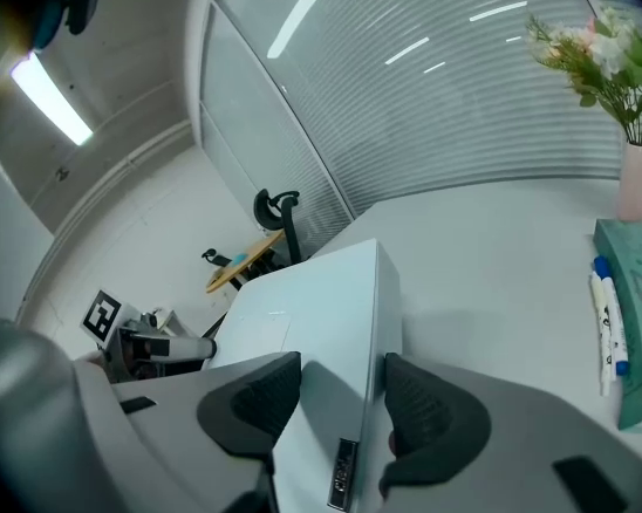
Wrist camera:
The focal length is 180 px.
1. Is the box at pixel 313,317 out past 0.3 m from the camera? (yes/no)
no
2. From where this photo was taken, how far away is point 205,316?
265.4 cm
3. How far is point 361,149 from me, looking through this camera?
66.1 cm
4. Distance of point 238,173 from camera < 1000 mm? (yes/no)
no
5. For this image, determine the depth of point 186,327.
251.6 cm
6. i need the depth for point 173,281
239.7 cm
